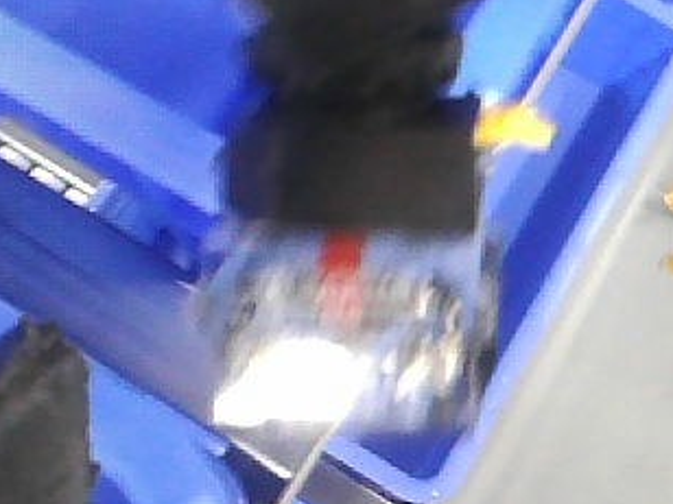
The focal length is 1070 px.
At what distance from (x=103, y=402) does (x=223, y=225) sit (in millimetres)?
82

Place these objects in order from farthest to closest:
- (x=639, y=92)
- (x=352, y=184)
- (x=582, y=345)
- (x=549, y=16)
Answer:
(x=582, y=345) → (x=639, y=92) → (x=549, y=16) → (x=352, y=184)

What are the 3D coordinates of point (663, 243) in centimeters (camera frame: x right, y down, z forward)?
(38.5, -1.0, 125.0)

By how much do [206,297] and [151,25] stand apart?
282mm

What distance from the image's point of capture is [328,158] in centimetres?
13.9

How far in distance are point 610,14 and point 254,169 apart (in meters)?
0.823

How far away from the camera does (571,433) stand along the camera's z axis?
1208mm

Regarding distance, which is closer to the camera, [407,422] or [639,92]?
[407,422]

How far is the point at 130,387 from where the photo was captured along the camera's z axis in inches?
8.77

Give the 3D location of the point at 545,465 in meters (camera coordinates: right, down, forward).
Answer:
(0.231, 0.235, 1.203)

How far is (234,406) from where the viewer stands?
15.5 centimetres

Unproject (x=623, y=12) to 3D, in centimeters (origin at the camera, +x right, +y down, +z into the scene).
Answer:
(24.4, -20.3, 88.4)

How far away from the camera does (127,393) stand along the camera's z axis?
8.73 inches

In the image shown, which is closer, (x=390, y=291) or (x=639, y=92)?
(x=390, y=291)

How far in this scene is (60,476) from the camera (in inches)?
4.41

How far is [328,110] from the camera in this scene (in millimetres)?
140

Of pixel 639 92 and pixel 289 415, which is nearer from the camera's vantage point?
pixel 289 415

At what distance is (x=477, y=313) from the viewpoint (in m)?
0.146

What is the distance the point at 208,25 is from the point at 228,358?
28.3 centimetres

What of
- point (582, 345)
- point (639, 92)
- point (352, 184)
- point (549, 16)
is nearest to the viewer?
point (352, 184)

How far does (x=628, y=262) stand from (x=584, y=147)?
0.996 ft

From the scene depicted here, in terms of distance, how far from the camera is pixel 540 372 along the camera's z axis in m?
1.225
